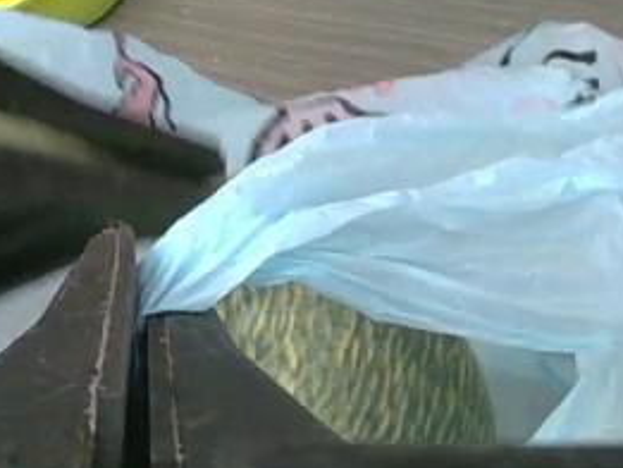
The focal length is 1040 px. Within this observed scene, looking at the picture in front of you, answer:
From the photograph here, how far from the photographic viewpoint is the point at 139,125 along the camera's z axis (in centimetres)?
23.1

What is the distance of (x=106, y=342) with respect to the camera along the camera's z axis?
0.341ft

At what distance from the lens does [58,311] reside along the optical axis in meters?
0.113

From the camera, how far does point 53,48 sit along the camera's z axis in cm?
22.5

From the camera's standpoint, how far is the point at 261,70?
2.134 feet

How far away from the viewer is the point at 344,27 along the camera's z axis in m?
0.629

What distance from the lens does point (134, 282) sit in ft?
0.411

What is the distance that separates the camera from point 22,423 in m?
0.083

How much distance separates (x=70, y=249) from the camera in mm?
228
